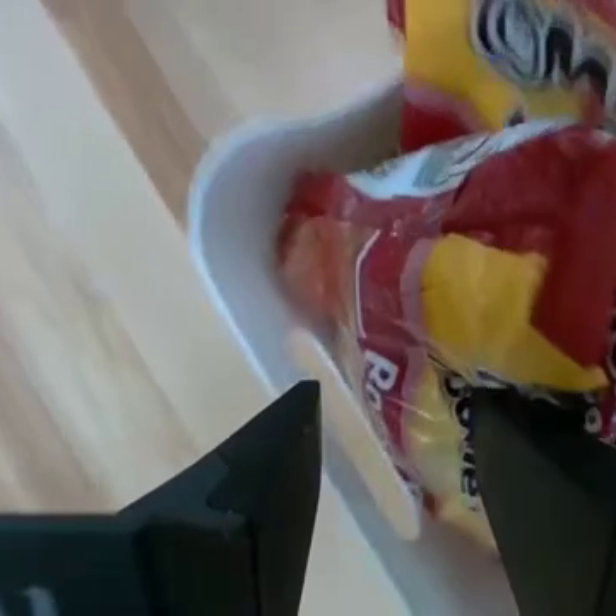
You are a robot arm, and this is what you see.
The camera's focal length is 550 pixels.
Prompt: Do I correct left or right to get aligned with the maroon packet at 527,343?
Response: right

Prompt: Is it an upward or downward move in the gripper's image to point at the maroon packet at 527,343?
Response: up

